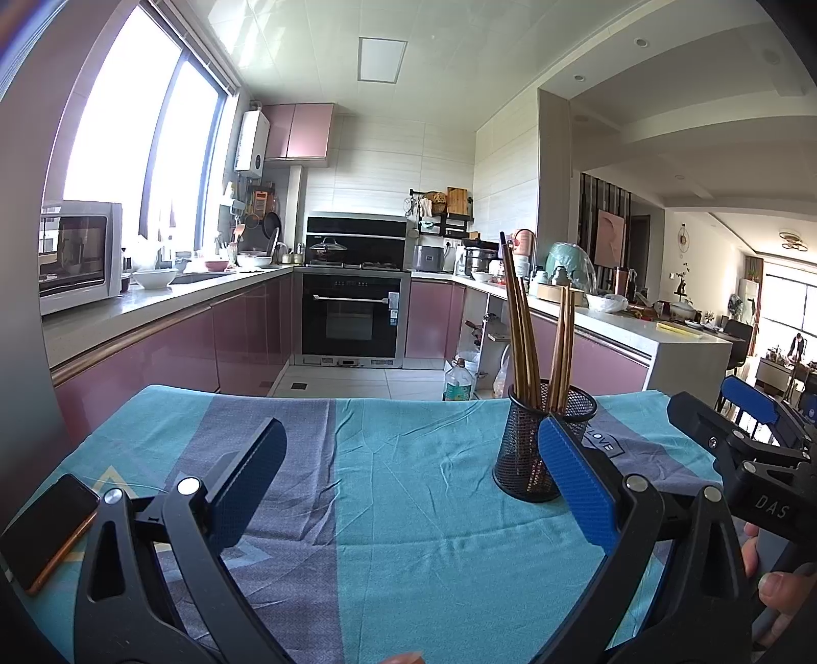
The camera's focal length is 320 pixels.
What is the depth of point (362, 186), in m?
2.77
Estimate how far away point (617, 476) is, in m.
0.07
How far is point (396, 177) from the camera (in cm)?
279.7
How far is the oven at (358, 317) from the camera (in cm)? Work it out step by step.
True size ≈ 90.5 cm
Edges: (294, 314), (406, 320)
Apparent size = sqrt((406 - 294)^2 + (320 - 314)^2) = 112 px
Depth = focal length * true size / apparent size = 320 * 90.5 / 112 = 258.6 cm
